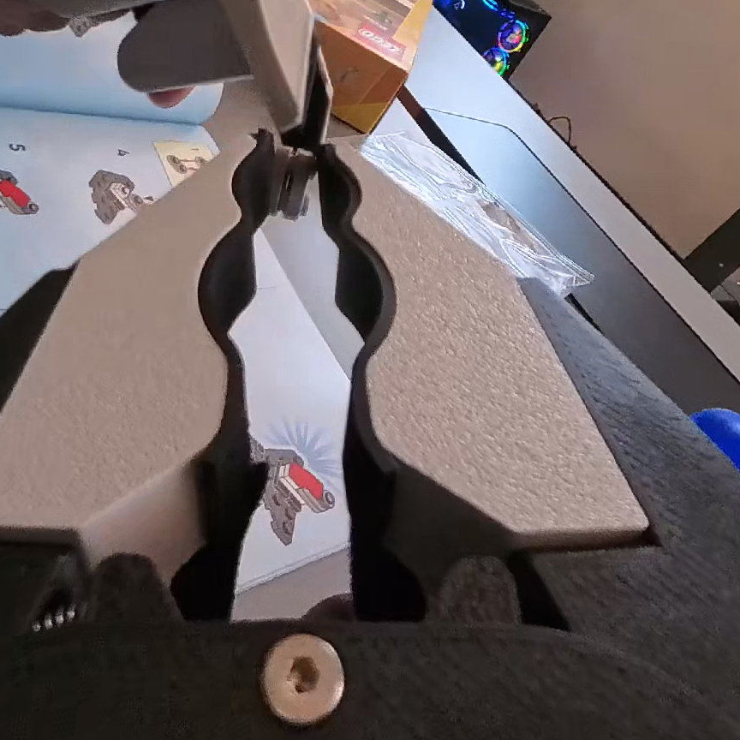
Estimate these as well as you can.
the open instruction booklet @ (26,158) distance from the point at (530,633): 23.8 centimeters
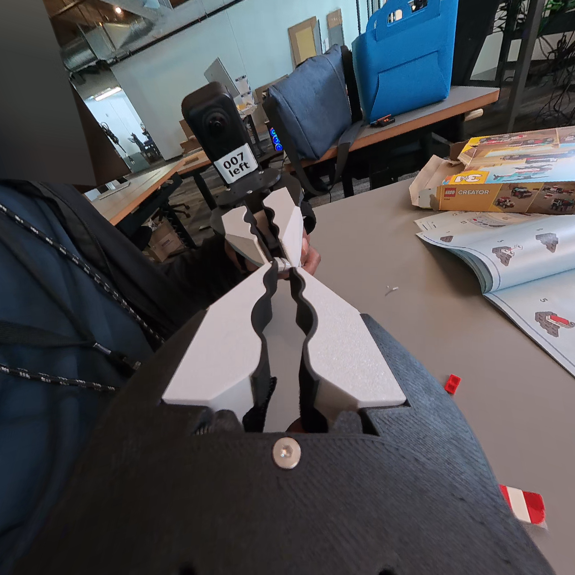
the point at (562,229) distance from the box @ (510,180): 11.7 centimeters
